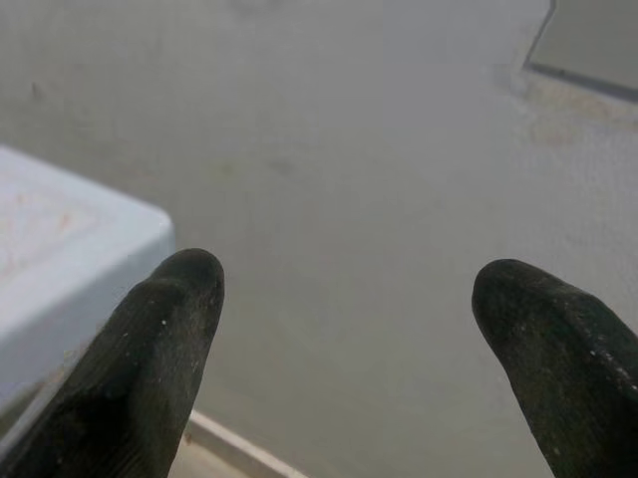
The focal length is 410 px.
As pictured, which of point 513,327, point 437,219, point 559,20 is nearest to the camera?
point 513,327

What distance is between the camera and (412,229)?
425mm

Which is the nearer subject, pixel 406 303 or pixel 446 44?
pixel 446 44

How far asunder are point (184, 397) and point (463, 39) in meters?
0.349

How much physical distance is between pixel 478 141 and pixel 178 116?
34.7 cm

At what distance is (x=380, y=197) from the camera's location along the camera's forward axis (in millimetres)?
425

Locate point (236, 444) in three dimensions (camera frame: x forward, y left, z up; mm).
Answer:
(809, 165, -420)

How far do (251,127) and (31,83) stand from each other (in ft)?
1.233

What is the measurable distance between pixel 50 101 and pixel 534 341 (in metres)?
0.696

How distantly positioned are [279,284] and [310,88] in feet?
0.849

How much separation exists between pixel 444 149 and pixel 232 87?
9.32 inches

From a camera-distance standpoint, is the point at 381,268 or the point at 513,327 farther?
the point at 381,268

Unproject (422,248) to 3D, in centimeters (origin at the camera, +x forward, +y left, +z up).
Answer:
(43.0, -11.1, -1.2)

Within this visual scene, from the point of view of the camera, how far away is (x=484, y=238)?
39.5cm

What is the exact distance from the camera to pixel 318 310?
0.534 meters

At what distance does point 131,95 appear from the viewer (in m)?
0.509

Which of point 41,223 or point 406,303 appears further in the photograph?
point 406,303

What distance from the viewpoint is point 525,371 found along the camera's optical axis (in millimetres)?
81

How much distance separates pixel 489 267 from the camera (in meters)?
0.098

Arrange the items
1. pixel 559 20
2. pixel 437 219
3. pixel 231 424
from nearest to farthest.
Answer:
1. pixel 559 20
2. pixel 437 219
3. pixel 231 424

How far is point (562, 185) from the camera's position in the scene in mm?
345

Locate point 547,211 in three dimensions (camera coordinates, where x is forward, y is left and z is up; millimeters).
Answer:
(360, -208, 23)

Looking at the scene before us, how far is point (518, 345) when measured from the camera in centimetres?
8.3
